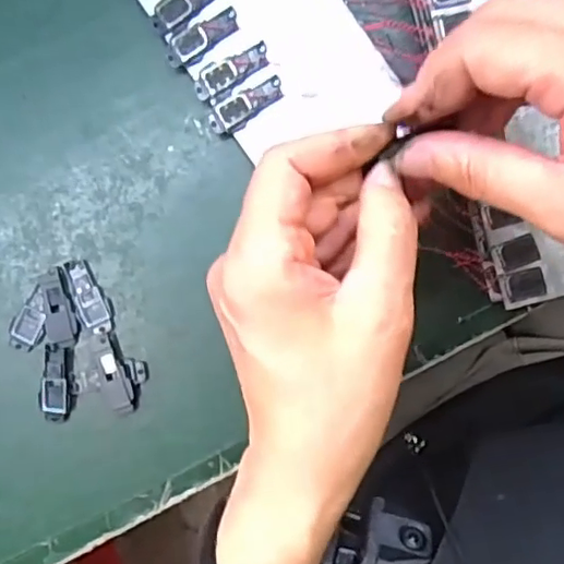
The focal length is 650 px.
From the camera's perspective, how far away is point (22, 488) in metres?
0.339

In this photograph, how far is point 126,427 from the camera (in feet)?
1.090

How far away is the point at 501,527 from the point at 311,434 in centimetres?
8.1

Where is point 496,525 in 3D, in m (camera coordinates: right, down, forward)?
(0.079, 0.089, 0.237)

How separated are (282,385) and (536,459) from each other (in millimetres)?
133

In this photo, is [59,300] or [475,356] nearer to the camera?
[59,300]

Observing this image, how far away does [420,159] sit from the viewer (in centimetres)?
22.5

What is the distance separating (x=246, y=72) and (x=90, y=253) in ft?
0.396

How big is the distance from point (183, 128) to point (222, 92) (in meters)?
0.027

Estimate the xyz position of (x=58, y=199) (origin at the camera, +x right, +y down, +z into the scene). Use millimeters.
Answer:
(-115, -43, 332)

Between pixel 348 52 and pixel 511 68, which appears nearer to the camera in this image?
pixel 511 68

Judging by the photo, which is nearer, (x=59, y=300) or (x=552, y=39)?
(x=552, y=39)

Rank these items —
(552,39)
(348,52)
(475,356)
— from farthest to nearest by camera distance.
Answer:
1. (475,356)
2. (348,52)
3. (552,39)

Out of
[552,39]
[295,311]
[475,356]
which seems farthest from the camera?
[475,356]

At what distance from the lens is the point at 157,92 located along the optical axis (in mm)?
326

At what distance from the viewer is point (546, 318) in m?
0.460

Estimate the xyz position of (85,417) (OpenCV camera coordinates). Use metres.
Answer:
(-0.100, 0.069, 0.332)

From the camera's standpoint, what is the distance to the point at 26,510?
1.109 ft

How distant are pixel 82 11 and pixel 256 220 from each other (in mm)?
194

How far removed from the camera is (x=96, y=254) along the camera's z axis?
1.090 ft

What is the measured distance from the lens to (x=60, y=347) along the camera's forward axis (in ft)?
1.087

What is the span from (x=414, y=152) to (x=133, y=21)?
0.590 ft

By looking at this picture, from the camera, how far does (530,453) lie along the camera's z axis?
0.944 ft
